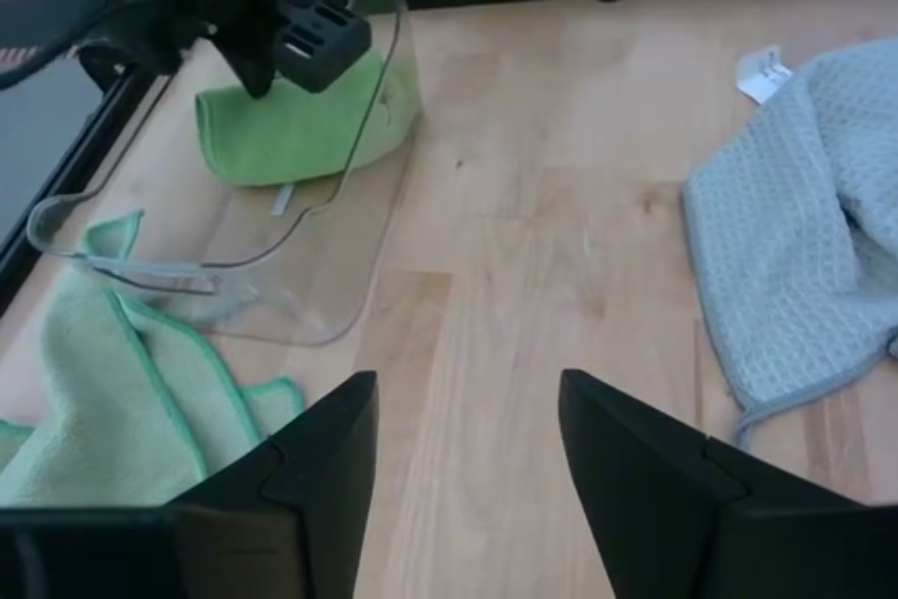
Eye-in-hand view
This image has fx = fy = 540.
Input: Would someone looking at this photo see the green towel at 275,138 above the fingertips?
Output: Yes.
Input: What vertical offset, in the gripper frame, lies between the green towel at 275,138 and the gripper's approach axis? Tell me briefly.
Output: I'd say 3.6 centimetres up.
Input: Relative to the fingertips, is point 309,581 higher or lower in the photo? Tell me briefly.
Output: In the photo, point 309,581 appears lower than the fingertips.
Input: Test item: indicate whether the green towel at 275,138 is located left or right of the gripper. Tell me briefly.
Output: Left, I think.
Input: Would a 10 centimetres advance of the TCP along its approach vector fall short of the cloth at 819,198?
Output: yes
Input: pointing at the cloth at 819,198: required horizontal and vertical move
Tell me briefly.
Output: 19.5 centimetres right and 1.3 centimetres up should do it.
